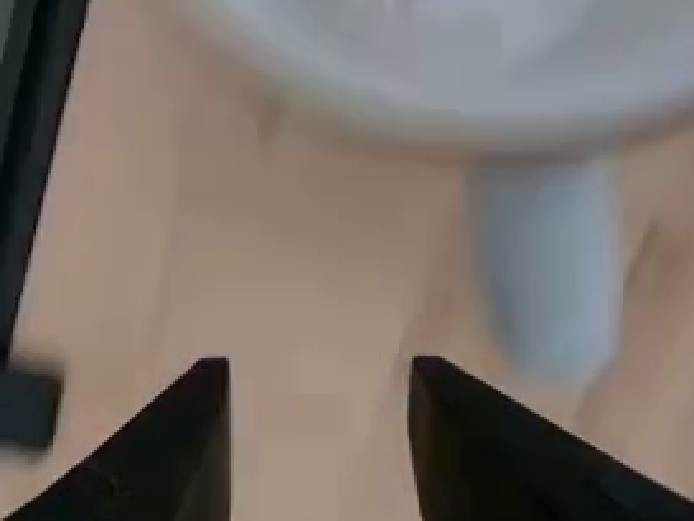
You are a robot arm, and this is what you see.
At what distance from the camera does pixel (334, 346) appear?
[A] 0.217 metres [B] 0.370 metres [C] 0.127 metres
A
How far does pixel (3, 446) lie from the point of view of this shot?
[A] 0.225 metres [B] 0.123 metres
A
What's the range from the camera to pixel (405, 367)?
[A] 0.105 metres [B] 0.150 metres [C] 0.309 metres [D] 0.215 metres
D
